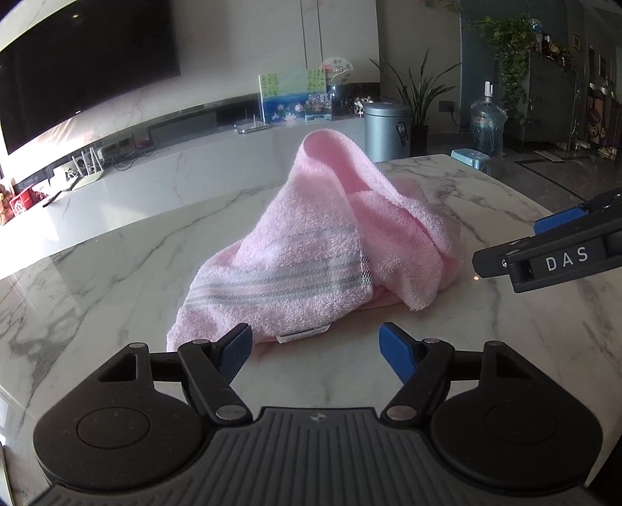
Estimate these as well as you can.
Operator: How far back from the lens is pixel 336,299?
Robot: The distance between the lens and pixel 336,299 is 20.4 centimetres.
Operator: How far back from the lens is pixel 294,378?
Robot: The distance between the lens and pixel 294,378 is 20.3 centimetres.
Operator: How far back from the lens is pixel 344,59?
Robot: The distance between the lens and pixel 344,59 is 141.1 centimetres.
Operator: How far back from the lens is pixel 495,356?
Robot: The distance between the lens and pixel 495,356 is 8.0 centimetres.
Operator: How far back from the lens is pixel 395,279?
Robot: The distance between the lens and pixel 395,279 is 21.7 centimetres.
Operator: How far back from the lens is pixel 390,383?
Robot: The distance between the lens and pixel 390,383 is 19.2 centimetres.
